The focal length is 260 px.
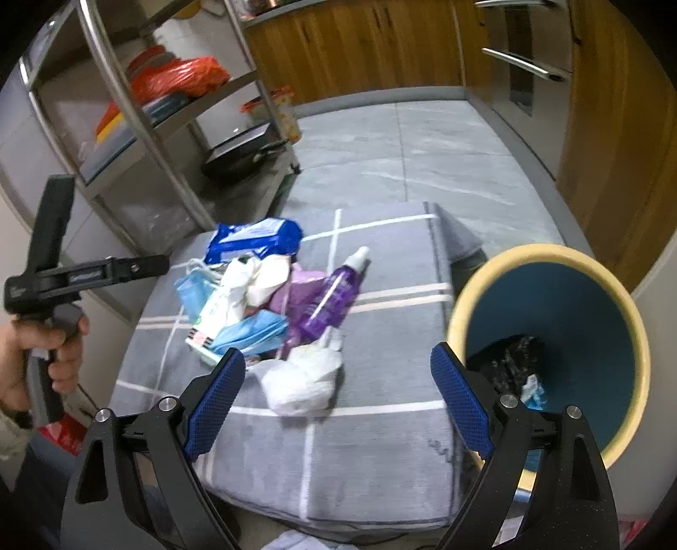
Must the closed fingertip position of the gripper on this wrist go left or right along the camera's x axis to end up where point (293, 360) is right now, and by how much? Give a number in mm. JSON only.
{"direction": "left", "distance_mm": 44}

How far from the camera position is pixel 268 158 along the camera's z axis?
2.915 feet

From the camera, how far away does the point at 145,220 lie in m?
0.64

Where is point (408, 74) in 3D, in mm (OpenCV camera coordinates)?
(397, -1176, 1115)

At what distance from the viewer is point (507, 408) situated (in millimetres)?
64

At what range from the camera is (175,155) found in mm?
746

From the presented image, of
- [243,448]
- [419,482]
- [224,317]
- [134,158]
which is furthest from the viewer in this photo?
[134,158]

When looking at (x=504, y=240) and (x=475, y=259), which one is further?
(x=504, y=240)

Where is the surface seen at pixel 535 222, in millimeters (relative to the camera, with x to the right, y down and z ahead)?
(541, -157, 558)

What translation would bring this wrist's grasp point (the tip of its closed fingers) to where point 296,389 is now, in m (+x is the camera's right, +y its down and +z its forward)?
(-0.038, 0.058, 0.076)

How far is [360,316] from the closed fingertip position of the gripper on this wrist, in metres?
0.15

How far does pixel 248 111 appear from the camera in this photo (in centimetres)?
102.2

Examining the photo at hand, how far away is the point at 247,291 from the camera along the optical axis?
24.9cm

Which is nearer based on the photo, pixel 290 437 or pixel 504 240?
pixel 290 437

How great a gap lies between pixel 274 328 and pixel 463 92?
1664 mm

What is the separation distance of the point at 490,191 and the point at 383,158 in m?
0.42

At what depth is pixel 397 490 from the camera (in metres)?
0.16

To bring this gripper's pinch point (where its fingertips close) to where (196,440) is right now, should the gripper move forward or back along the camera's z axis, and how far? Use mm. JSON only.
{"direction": "back", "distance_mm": 69}

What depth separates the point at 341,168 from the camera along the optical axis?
920 millimetres

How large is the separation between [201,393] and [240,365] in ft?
0.09

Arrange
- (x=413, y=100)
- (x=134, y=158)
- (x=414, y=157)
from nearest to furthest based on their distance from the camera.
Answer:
(x=134, y=158) < (x=414, y=157) < (x=413, y=100)

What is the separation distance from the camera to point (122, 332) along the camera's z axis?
54.0cm

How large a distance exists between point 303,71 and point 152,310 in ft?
5.01

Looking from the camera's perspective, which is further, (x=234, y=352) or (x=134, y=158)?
(x=134, y=158)

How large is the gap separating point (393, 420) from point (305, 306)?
148mm

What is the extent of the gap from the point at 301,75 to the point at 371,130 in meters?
0.65

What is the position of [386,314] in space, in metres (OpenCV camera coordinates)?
(0.050, 0.038, 0.274)
